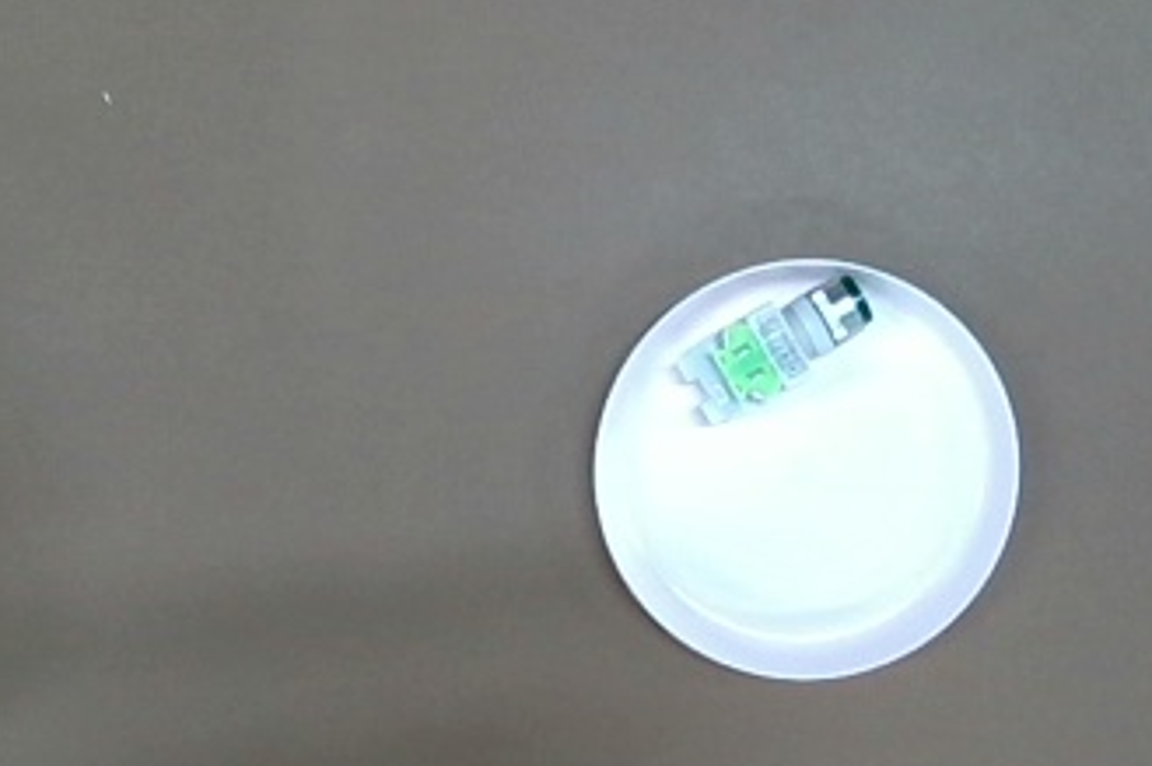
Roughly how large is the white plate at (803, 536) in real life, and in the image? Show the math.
Real size ≈ 18.4 cm
Opposite edges: (597, 468), (1017, 468)
Size in pixels = 1017 - 597 = 420 px
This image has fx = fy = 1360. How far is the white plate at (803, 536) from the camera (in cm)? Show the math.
Distance = focal length * real size / size in pixels = 1360 * 18.4 / 420 = 59.6 cm
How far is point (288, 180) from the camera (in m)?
0.606
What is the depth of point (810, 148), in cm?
59.3
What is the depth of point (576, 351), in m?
0.608
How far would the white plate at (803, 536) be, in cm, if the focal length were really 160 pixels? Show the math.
Distance = focal length * real size / size in pixels = 160 * 18.4 / 420 = 7.0 cm
